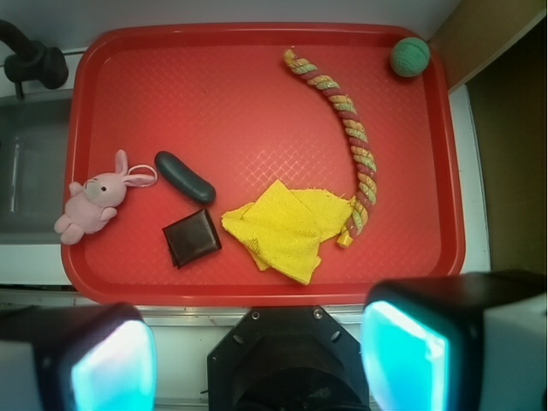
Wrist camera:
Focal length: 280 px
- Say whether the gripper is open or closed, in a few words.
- It's open.
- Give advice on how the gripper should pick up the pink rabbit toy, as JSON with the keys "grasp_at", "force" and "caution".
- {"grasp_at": "the middle of the body", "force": "gentle", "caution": "avoid pulling on the ears or the loop attached near the head"}
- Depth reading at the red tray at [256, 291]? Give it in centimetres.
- 27.4 centimetres.
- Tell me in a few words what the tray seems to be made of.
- Textured plastic.
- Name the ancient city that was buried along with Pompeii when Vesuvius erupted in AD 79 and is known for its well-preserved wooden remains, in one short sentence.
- That city was Herculaneum.
